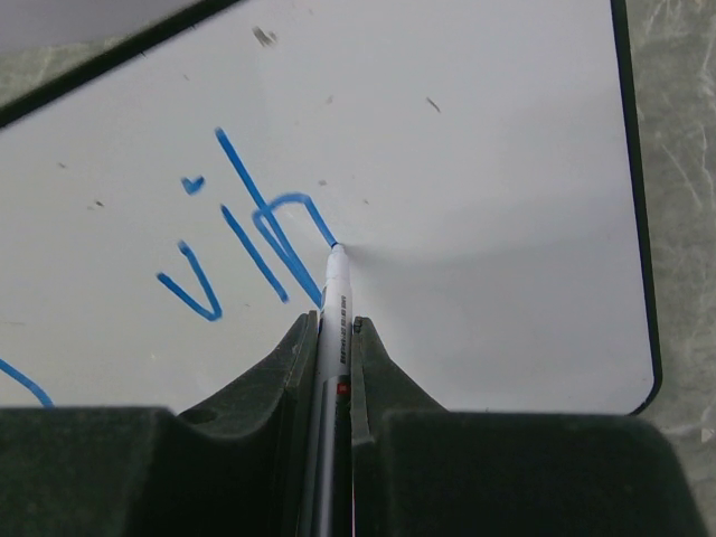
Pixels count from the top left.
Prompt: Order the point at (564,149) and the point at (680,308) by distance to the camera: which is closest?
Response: The point at (564,149), by the look of it.

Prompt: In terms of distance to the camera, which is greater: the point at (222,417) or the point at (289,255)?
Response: The point at (289,255) is deeper.

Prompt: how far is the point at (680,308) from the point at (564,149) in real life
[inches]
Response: That's roughly 9 inches.

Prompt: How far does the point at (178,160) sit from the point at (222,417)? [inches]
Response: Close to 4 inches.

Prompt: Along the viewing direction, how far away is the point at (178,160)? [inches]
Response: Its depth is about 6 inches.

